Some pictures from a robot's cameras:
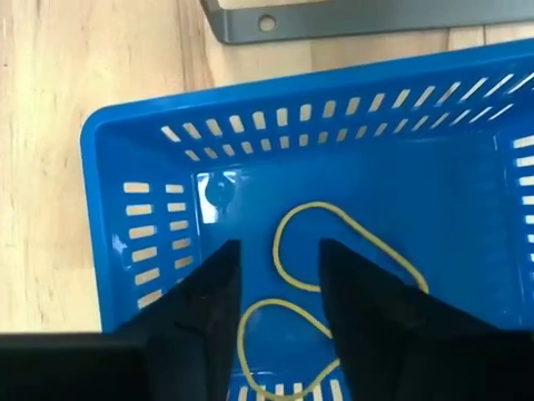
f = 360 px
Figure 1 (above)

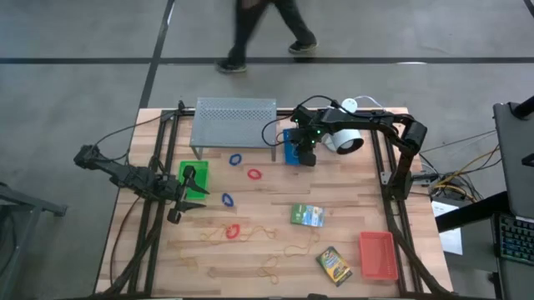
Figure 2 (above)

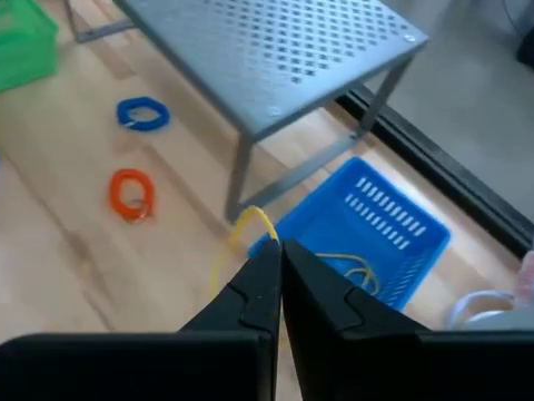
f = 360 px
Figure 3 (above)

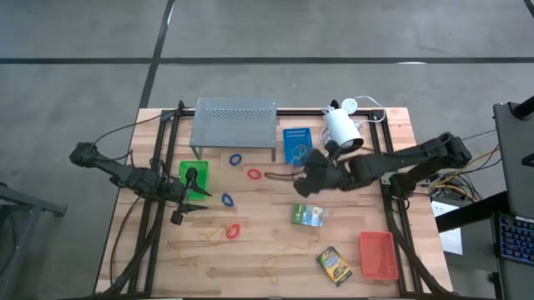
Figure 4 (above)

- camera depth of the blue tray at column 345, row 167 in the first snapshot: 0.15 metres
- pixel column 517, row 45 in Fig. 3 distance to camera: 2.42 metres
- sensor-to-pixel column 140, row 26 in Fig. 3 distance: 0.28 metres
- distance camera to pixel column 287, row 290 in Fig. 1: 0.15 metres
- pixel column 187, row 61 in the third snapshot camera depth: 0.26 metres
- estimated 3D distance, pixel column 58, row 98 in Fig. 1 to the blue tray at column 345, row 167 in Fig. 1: 0.13 metres
